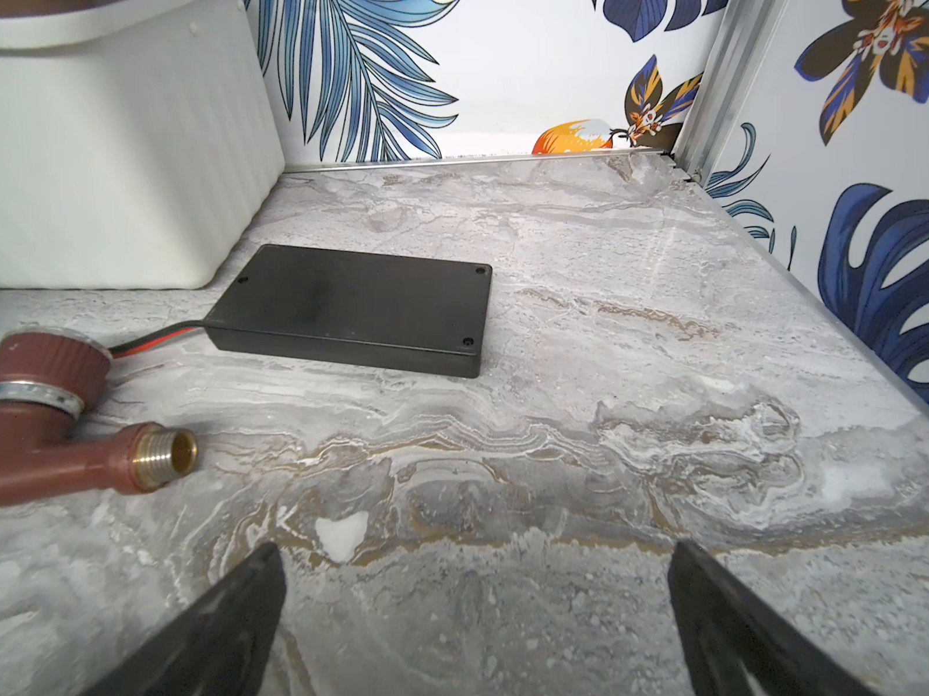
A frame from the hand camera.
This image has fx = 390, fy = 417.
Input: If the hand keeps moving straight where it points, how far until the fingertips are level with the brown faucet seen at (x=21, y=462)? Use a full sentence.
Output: Along the gripper's pointing direction, the brown faucet seen at (x=21, y=462) lies ahead of the fingertips by 0.054 metres.
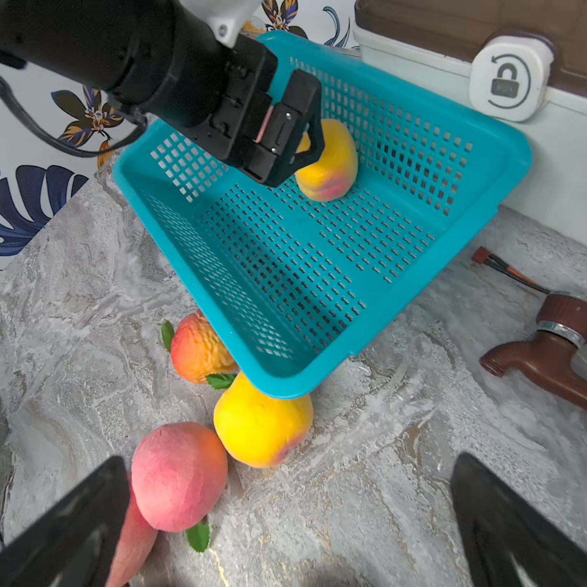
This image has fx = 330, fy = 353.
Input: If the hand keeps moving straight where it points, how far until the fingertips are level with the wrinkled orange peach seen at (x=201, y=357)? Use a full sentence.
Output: Along the gripper's pointing direction, the wrinkled orange peach seen at (x=201, y=357) lies ahead of the fingertips by 0.179 metres.
